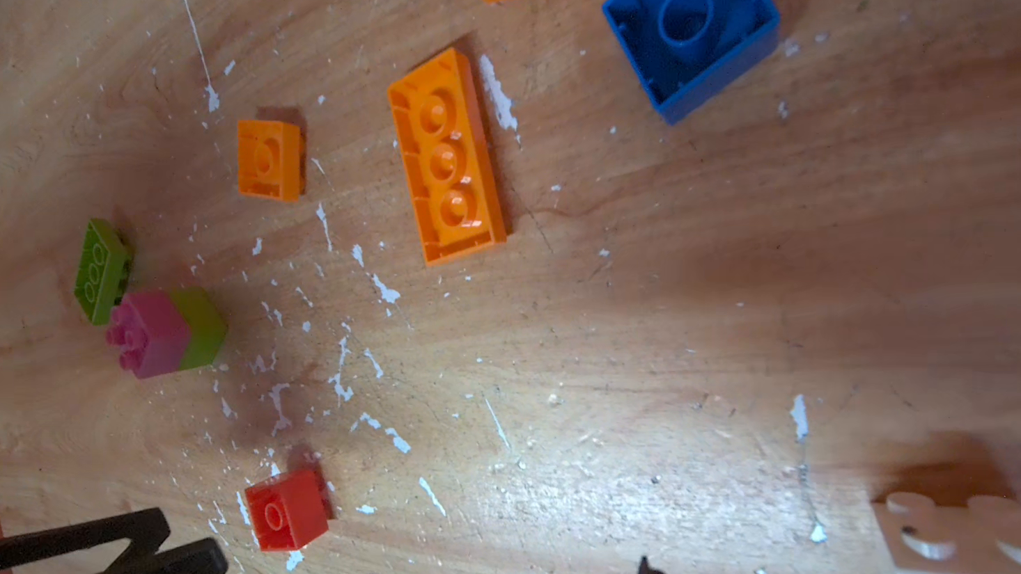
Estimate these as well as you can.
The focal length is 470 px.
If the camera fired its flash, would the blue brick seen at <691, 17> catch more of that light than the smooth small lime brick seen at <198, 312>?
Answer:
yes
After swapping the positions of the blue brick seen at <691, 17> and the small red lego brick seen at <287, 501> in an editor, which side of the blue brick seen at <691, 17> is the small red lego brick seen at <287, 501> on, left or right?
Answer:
right
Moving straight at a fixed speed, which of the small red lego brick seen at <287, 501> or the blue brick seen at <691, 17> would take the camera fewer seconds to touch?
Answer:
the blue brick
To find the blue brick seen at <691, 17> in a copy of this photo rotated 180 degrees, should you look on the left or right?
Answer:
left
